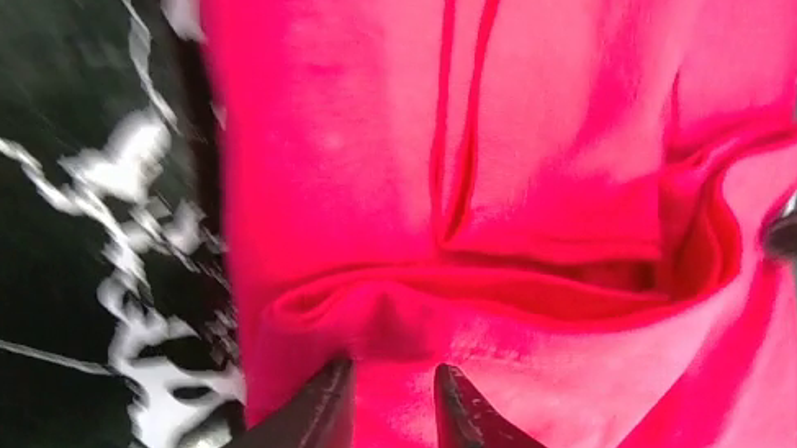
jaw tips to the cloth at 517,141 forward along the gripper's pointing direction (centimeters): 6.0
fingertip-to-cloth at 517,141 lateral offset (centimeters; use signs: + is left): -3.4
